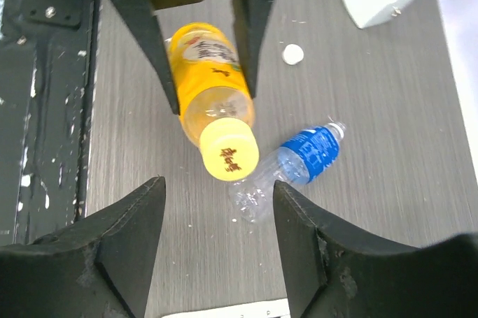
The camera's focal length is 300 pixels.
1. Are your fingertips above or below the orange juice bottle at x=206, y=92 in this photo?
below
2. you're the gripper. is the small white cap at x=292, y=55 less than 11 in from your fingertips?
no
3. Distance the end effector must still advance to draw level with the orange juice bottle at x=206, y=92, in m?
0.065 m
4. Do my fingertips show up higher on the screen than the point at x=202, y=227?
yes
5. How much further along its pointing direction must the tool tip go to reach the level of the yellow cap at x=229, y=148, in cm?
1.8 cm
